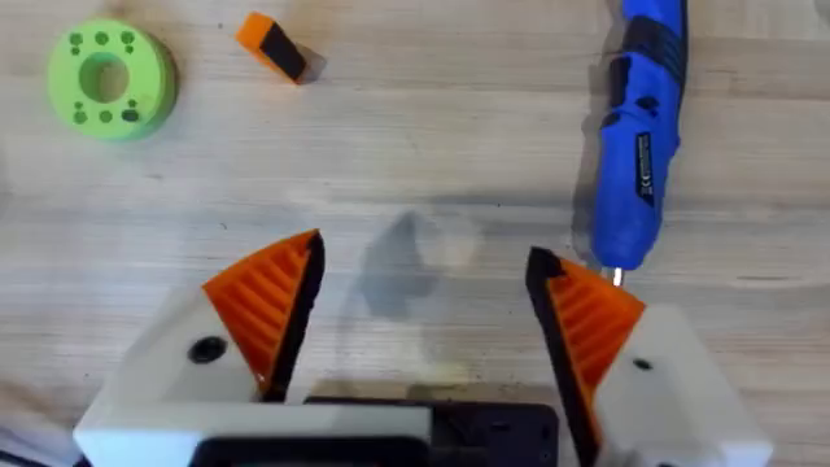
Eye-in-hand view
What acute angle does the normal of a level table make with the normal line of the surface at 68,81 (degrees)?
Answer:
1
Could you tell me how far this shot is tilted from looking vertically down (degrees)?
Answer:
3
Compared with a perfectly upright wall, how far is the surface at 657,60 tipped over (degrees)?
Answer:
81
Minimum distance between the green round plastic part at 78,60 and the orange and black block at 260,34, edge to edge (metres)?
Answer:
0.082
